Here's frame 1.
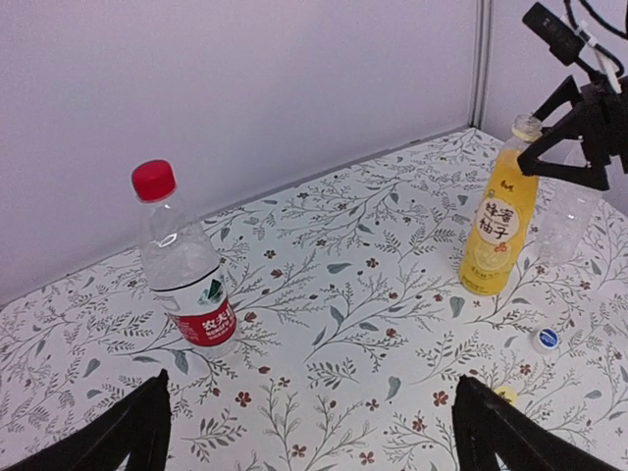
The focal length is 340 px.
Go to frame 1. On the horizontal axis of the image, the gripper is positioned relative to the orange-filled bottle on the left.
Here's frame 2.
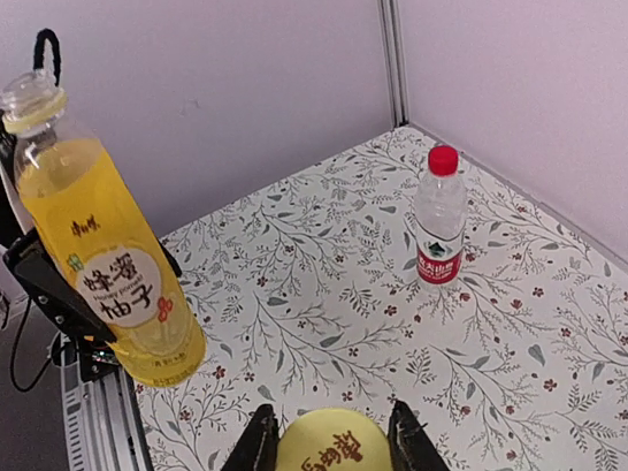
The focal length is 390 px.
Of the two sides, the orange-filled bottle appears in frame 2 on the left.
